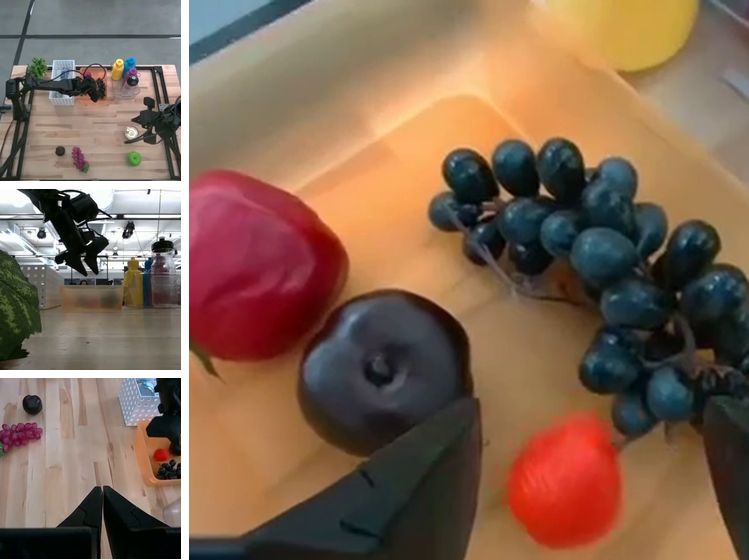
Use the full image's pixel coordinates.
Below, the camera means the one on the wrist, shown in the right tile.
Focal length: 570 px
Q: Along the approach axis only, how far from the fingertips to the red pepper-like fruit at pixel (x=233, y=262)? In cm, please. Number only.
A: 7.1
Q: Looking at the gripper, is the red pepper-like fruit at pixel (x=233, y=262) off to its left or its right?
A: left
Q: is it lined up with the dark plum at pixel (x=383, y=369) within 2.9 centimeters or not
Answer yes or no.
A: no
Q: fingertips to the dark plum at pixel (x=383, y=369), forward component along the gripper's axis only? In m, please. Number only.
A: 0.057
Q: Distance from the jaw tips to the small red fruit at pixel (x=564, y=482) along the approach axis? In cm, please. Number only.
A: 4.6
